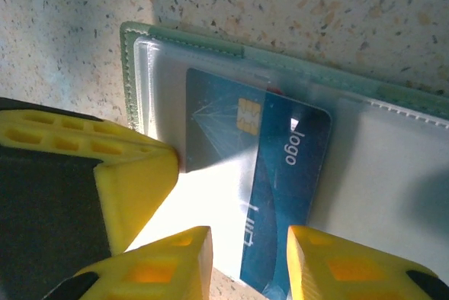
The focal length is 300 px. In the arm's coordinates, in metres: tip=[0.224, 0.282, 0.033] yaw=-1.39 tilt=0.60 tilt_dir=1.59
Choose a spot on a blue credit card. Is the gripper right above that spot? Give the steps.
Blue credit card: at (246, 115)
Going straight down, the gripper lands at: (276, 212)
Error right in the image ≈ -0.013 m
Error up in the image ≈ 0.034 m
Image right, in the arm's axes = (cos(yaw), sin(yaw)) = (cos(-1.39), sin(-1.39)) = (0.180, -0.984)
Image up, in the arm's axes = (-sin(yaw), cos(yaw)) = (0.984, 0.180)
Move = error right × image right + error up × image up = -0.013 × (0.180, -0.984) + 0.034 × (0.984, 0.180) = (0.031, 0.019) m
Target = tip + move = (0.224, 0.282) + (0.031, 0.019) = (0.255, 0.301) m
Distance to move = √(0.031² + 0.019²) = 0.036 m
Lined up (within 0.02 m)? 0.036 ≥ 0.02, so no
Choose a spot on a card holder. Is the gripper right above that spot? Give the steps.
Card holder: at (402, 189)
Going straight down, the gripper lands at: (276, 212)
Error right in the image ≈ 0.037 m
Error up in the image ≈ 0.022 m
Image right, in the arm's axes = (cos(yaw), sin(yaw)) = (cos(-1.39), sin(-1.39)) = (0.180, -0.984)
Image up, in the arm's axes = (-sin(yaw), cos(yaw)) = (0.984, 0.180)
Move = error right × image right + error up × image up = 0.037 × (0.180, -0.984) + 0.022 × (0.984, 0.180) = (0.028, -0.032) m
Target = tip + move = (0.224, 0.282) + (0.028, -0.032) = (0.252, 0.250) m
Distance to move = √(0.028² + (-0.032)²) = 0.043 m
Lined up (within 0.02 m)? 0.043 ≥ 0.02, so no
